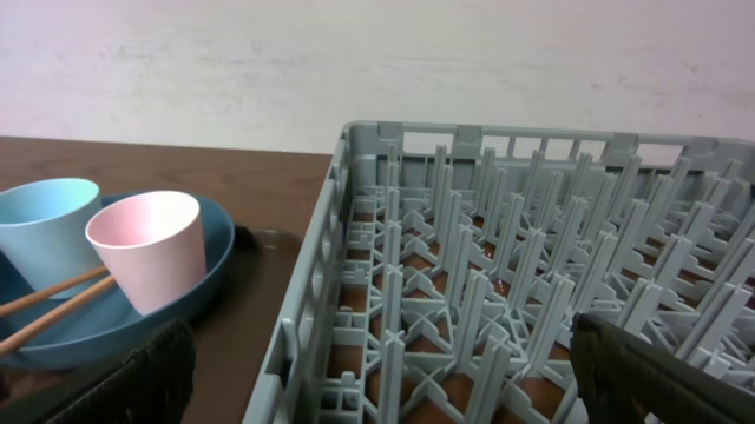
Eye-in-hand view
Prompt: Relative to the pink cup, is steering to the right a move toward or away from it?
A) toward
B) away from
Response: B) away from

Prompt: Which side of centre, right or left, is the only one the pink cup is present in?
A) left
B) right
Response: A) left

